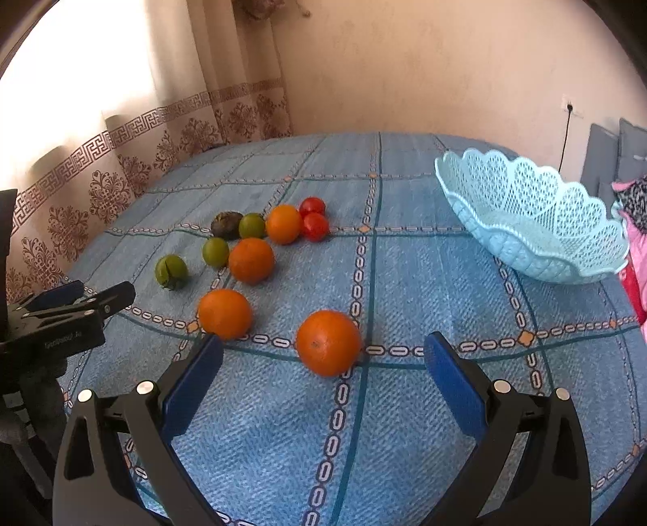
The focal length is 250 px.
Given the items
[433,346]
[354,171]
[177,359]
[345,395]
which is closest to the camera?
[433,346]

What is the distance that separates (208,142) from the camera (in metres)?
0.650

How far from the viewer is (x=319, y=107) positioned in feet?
3.401

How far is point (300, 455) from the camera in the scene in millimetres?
108

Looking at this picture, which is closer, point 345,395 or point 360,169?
point 345,395

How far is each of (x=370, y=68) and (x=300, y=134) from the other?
504 millimetres

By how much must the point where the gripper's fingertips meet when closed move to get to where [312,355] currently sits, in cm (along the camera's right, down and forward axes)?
(-0.6, 1.3, 0.1)

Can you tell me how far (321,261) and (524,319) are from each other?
7.04 inches

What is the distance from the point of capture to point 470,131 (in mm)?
903

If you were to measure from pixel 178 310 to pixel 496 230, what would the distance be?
0.255 meters

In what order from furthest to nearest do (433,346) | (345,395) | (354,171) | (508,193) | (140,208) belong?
(140,208) > (354,171) > (508,193) > (345,395) > (433,346)

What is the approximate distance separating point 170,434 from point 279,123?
1.291 meters

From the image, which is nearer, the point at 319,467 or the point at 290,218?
the point at 319,467

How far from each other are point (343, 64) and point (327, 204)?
1019 millimetres

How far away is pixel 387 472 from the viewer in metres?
0.093

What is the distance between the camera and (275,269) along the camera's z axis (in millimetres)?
222

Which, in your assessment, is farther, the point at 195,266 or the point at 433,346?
the point at 195,266

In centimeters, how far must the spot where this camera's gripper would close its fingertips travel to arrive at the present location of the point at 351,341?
1.7

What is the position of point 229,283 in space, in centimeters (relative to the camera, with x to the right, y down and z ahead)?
(-8.3, 1.6, 21.4)

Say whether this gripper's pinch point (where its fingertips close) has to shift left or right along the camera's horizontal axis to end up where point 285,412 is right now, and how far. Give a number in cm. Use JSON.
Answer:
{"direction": "left", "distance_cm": 2.2}

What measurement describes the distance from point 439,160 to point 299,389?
0.241m

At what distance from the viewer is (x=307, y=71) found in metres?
0.915

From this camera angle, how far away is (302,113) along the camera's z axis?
1.078m

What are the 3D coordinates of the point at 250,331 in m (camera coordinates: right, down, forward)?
(-0.052, 0.049, 0.175)

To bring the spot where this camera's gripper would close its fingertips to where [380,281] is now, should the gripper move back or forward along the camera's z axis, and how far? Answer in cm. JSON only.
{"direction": "forward", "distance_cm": 6.6}

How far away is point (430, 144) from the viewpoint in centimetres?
41.6

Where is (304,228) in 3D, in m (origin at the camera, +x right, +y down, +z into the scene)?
(-0.016, -0.035, 0.232)
